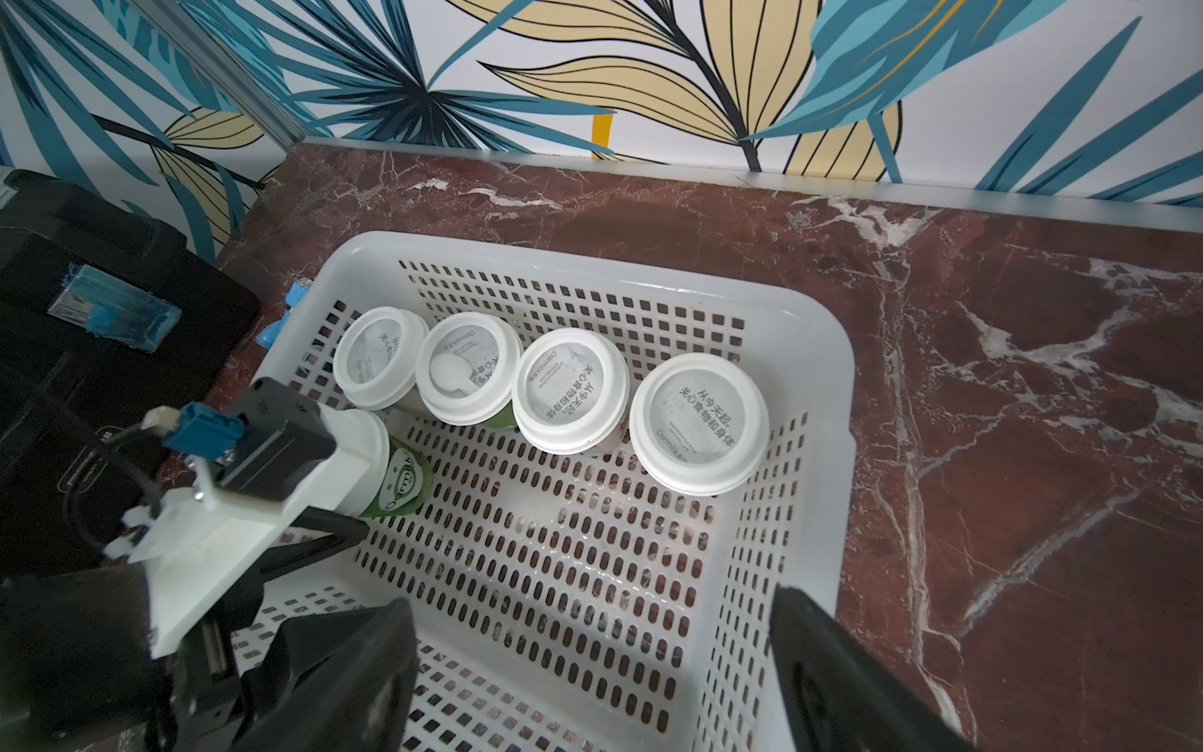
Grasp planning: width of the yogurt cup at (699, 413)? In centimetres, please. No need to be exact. It's about 7 centimetres across.
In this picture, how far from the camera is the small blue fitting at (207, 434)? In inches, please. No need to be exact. The depth is 6 inches.
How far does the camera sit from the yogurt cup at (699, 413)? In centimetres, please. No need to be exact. Its depth is about 22 centimetres.
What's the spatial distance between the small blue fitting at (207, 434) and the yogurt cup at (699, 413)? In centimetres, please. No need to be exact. approx 21 centimetres
